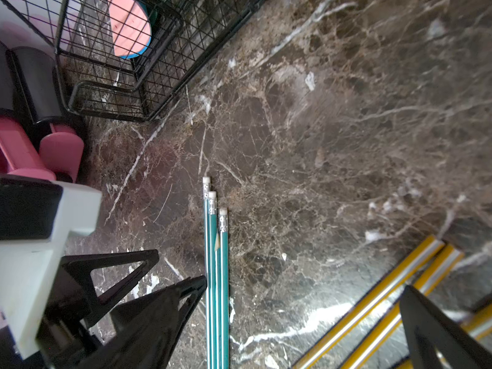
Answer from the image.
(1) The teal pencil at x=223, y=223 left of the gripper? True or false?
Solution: true
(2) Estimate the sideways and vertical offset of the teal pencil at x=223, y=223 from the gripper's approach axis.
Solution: 2.2 in left, 1.1 in down
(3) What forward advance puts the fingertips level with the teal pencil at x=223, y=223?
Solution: 3.7 in
